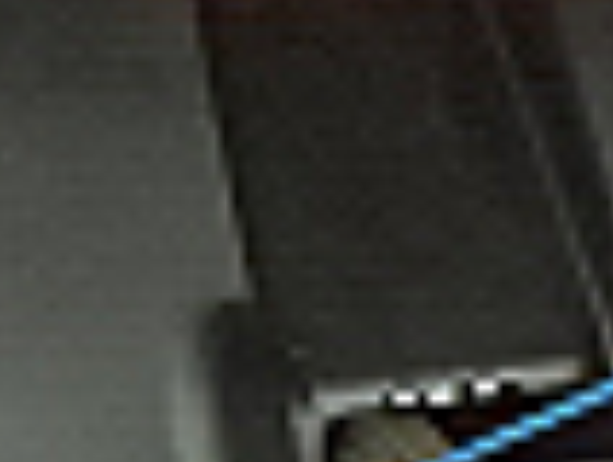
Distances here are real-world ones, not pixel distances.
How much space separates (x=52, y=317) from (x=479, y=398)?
0.191 meters

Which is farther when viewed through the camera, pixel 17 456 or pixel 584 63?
pixel 584 63

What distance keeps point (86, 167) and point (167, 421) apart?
0.116 meters

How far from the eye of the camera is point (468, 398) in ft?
1.550

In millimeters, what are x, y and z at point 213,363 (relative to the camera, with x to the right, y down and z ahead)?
(-38, 54, 423)

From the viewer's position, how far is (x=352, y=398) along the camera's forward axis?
1.532 ft

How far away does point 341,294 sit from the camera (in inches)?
19.29

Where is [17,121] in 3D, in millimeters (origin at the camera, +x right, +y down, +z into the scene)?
(-124, -47, 443)

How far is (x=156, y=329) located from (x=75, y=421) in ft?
0.168

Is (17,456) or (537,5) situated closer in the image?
(17,456)

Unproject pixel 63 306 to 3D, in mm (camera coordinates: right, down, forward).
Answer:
(-99, 30, 418)

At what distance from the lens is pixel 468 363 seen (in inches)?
19.49

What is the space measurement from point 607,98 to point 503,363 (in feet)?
0.491

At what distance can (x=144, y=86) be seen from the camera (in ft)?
1.532

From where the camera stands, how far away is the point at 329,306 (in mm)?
485

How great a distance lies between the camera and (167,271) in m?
0.437

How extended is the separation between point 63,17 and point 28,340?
0.494 feet

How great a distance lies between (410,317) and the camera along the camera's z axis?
1.631 feet

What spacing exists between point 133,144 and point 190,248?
0.053m

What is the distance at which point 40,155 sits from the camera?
1.444ft
